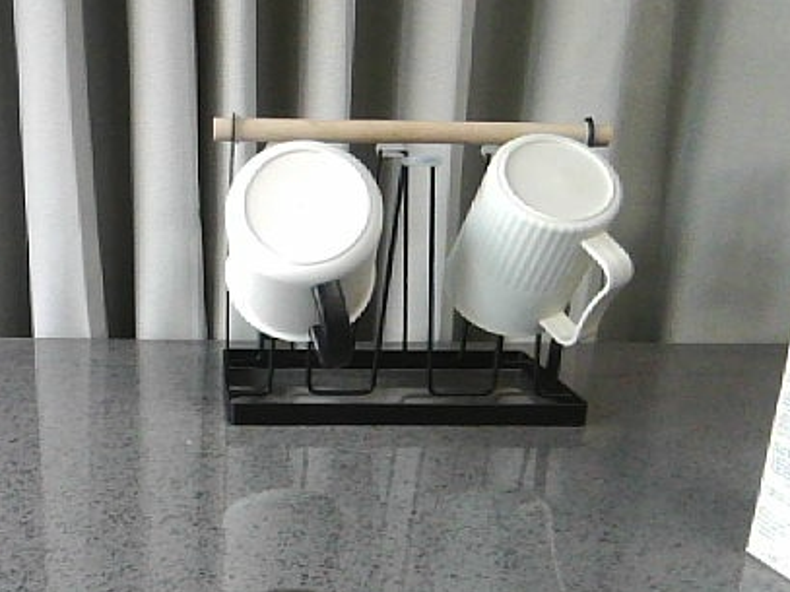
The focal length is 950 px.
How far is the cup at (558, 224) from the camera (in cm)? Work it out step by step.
Actual size: about 11.5 cm
Edge pixels: (510, 334), (591, 149)
Size in the image = sqrt((591 - 510)^2 + (334 - 149)^2) = 202 px
Distance = focal length * actual size / size in the image = 950 * 11.5 / 202 = 54.1 cm
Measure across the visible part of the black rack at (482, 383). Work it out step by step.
Actual size: about 16.2 cm
Edge pixels: (404, 423), (406, 151)
Size in the image = sqrt((406 - 404)^2 + (423 - 151)^2) = 272 px
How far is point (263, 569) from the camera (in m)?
0.406
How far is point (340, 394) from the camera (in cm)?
62.4
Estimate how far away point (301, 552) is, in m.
0.423
